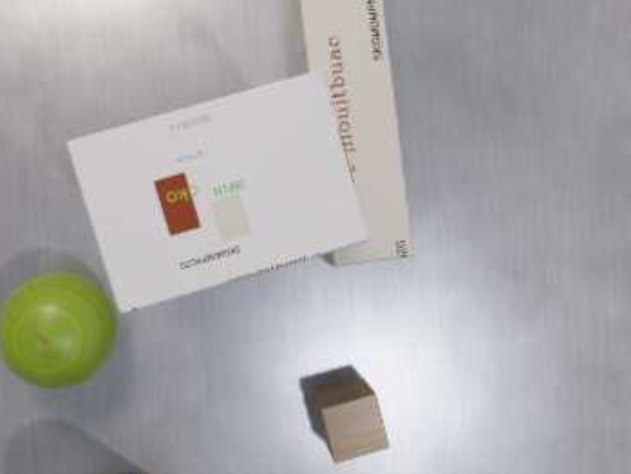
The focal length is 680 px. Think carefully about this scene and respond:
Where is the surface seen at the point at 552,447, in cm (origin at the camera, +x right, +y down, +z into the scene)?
(15.5, 13.9, 46.1)

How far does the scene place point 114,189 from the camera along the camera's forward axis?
235mm

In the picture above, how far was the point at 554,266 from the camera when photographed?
454mm

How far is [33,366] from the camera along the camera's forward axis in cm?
35.4

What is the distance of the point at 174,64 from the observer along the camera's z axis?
413mm

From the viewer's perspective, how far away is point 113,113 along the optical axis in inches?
16.10

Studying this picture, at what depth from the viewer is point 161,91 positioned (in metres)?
0.412

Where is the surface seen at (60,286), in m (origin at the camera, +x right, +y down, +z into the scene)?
(-0.140, 0.027, 0.364)

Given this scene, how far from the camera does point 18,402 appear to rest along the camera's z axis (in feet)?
1.346

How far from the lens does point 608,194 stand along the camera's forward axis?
457 millimetres

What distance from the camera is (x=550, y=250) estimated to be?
1.488 feet

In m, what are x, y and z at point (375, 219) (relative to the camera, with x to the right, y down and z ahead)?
(0.034, -0.010, 0.398)
